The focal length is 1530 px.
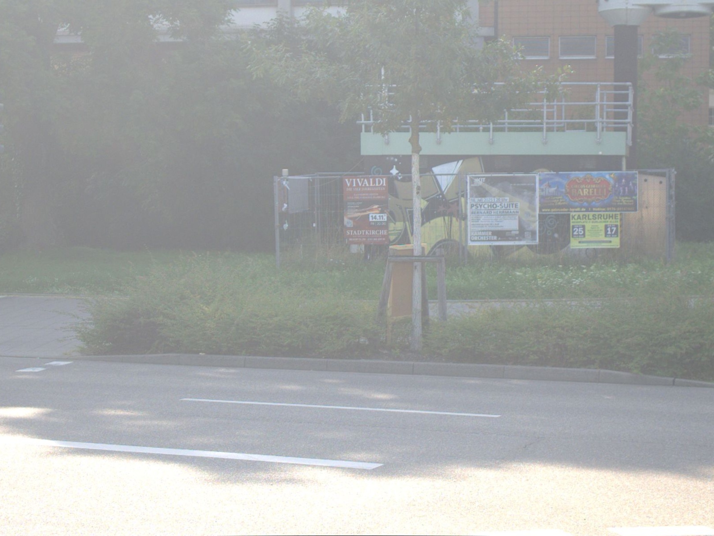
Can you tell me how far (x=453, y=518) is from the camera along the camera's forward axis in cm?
815

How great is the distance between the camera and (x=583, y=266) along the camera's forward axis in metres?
25.5

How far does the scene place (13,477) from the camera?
31.1 feet

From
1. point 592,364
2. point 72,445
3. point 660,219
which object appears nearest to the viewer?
point 72,445

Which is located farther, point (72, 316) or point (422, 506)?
point (72, 316)

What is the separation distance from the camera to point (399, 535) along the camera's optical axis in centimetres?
776

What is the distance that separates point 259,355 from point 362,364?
133 centimetres

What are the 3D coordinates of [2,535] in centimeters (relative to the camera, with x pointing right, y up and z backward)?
(-178, -133, -768)

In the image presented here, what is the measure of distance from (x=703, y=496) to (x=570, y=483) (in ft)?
2.76

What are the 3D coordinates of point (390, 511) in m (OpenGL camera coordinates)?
(0.18, -1.34, -8.46)

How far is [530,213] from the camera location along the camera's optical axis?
2621 centimetres

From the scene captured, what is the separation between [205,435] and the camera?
454 inches

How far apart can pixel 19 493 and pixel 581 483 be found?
3.43 m

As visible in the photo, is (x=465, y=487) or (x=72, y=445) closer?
(x=465, y=487)

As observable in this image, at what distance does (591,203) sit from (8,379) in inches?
522

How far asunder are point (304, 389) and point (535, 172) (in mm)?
12075

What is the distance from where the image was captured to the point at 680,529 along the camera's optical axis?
8.12 m

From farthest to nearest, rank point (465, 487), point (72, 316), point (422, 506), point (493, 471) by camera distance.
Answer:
point (72, 316) → point (493, 471) → point (465, 487) → point (422, 506)

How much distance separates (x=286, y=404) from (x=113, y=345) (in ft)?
17.5

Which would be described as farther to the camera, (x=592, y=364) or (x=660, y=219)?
(x=660, y=219)

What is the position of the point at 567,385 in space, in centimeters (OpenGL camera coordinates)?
(213, -117, -1545)

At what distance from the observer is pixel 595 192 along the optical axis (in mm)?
26133

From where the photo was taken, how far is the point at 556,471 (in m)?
10.0
